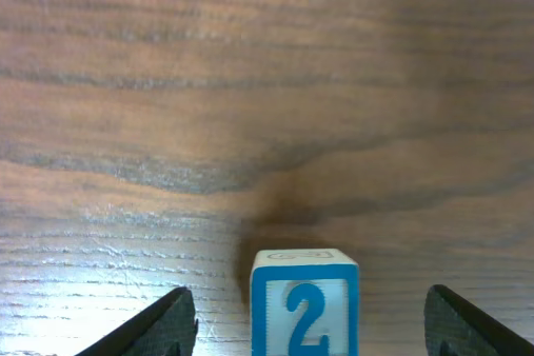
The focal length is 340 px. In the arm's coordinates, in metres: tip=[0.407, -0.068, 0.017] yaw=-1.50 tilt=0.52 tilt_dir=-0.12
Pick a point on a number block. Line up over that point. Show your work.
Number block: pixel (304, 295)
Going straight down, the gripper lands at: (304, 313)
Error right in the image: about -0.001 m
Error up in the image: about 0.005 m
Image right, in the arm's axes = (cos(yaw), sin(yaw)) = (cos(-1.50), sin(-1.50)) = (0.071, -0.997)
Image up, in the arm's axes = (-sin(yaw), cos(yaw)) = (0.997, 0.071)
Move = error right * image right + error up * image up = -0.001 * (0.071, -0.997) + 0.005 * (0.997, 0.071) = (0.005, 0.001) m
New position = tip + move = (0.407, -0.068) + (0.005, 0.001) = (0.412, -0.067) m
Length of the move = sqrt(0.005^2 + 0.001^2) = 0.005 m
Lined up before the move (within 0.02 m)? 0.005 < 0.02, so yes
